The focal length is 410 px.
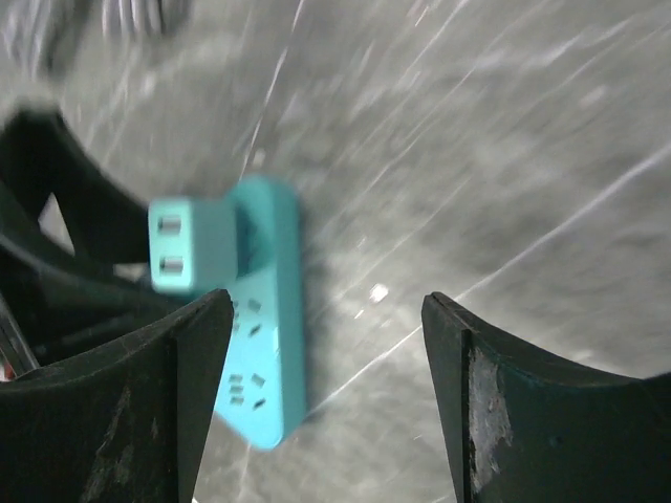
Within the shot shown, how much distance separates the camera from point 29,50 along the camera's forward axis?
328mm

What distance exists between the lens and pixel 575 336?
0.580ft

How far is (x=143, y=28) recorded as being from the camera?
0.975 ft

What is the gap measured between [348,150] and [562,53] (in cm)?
10.7

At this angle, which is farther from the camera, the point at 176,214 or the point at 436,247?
the point at 436,247

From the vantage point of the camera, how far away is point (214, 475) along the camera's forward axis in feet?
0.978

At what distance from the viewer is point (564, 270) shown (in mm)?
177

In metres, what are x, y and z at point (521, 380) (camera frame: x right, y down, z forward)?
(0.030, 0.022, 0.070)

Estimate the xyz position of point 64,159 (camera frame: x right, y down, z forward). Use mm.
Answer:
(-152, -48, 222)

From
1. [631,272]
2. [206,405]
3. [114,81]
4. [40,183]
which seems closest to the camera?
[206,405]

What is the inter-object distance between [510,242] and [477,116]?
6.0 cm

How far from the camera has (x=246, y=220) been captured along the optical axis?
0.220 m

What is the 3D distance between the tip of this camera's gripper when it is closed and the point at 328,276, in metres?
0.087

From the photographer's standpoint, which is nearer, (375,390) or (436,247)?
(436,247)

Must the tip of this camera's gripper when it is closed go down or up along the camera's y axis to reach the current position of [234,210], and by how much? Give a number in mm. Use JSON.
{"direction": "up", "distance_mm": 36}

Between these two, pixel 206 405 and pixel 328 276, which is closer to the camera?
pixel 206 405

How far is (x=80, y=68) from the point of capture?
0.342 meters

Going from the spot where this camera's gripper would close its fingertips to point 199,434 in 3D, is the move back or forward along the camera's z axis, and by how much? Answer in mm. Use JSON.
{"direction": "back", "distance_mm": 30}

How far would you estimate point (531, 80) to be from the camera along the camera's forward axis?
17.8 cm

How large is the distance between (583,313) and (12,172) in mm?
266

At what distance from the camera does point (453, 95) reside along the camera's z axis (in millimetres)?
194

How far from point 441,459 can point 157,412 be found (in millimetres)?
167

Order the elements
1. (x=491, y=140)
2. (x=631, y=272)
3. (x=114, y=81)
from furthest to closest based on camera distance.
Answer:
1. (x=114, y=81)
2. (x=491, y=140)
3. (x=631, y=272)

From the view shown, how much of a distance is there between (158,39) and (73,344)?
0.219m

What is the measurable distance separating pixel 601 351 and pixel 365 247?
0.388ft

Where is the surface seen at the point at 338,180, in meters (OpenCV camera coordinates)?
(-0.003, -0.038, 0.229)

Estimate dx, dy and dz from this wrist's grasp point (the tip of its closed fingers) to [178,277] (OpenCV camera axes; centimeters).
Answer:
(-7.0, -0.4, 3.2)
